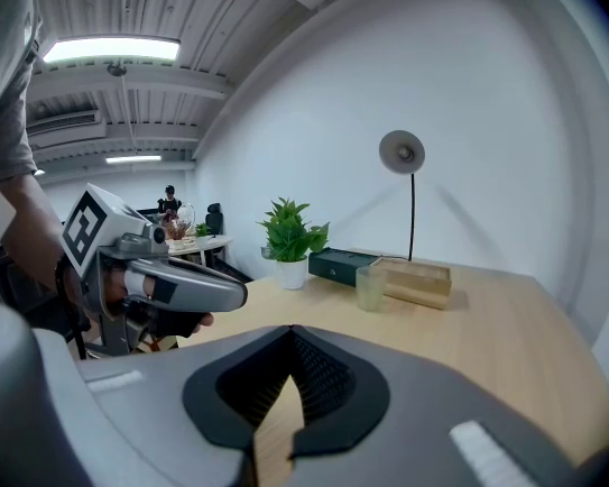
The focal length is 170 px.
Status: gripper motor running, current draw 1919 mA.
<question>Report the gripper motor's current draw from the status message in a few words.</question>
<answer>1919 mA</answer>
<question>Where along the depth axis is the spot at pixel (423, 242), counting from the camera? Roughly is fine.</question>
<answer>748 millimetres.</answer>
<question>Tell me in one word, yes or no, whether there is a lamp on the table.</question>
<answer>Yes</answer>
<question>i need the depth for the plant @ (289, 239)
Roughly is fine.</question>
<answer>486 millimetres.</answer>
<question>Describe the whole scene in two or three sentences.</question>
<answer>A wide-angle view shows a light wooden table against a white wall, holding a leafy plant in a white pot, a dark green box, a translucent cup, a tan box and a lamp with a thin dark stem. A gripper with black jaws fills the foreground, and a person's hand holds another gripper device with a black-and-white marker on the left. In the background, another person is near a second table under bright ceiling lights.</answer>
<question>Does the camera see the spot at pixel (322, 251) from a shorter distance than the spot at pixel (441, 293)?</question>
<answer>No.</answer>
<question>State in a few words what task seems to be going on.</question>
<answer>Tabletop manipulation with hand-held grippers</answer>
